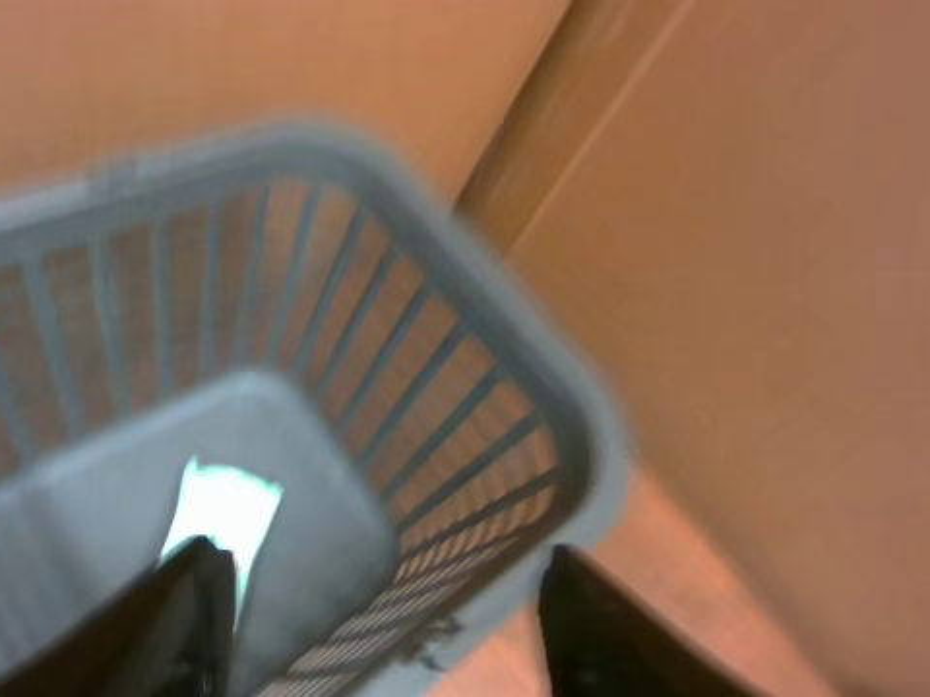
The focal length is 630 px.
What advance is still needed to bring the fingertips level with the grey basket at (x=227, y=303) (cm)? Approximately 36.8 cm.
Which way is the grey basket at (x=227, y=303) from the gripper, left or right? Confirmed: left.
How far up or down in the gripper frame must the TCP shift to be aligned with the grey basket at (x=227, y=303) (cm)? Go 10.3 cm down.
